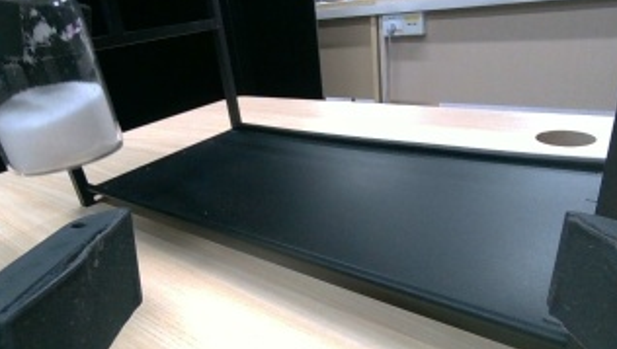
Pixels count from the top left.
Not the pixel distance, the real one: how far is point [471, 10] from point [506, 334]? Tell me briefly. Point [471, 10] and point [506, 334] sit about 1605 mm from each other.
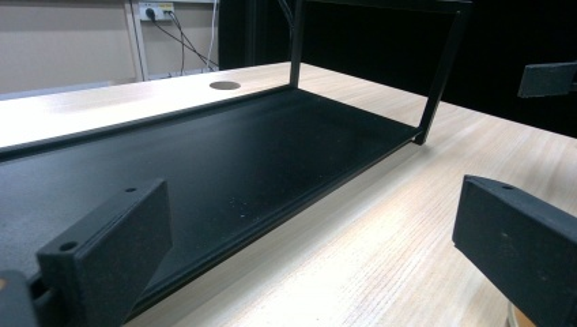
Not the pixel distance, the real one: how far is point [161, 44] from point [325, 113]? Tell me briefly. Point [161, 44] and point [325, 113] sit about 1535 mm from each other.
